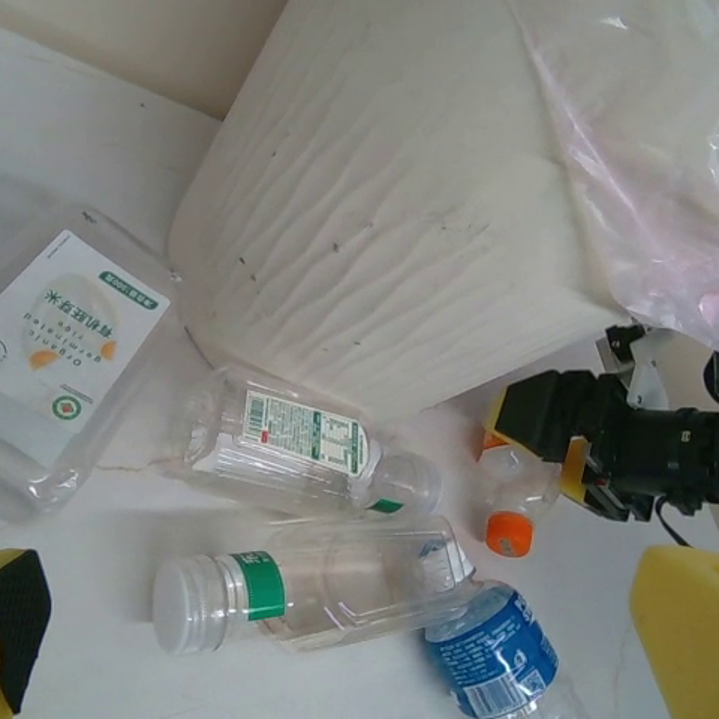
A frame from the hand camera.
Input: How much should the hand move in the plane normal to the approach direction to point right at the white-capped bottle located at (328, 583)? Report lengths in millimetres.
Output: 2 to the left, 189 down
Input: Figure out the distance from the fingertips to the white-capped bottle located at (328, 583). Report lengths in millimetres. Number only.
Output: 260
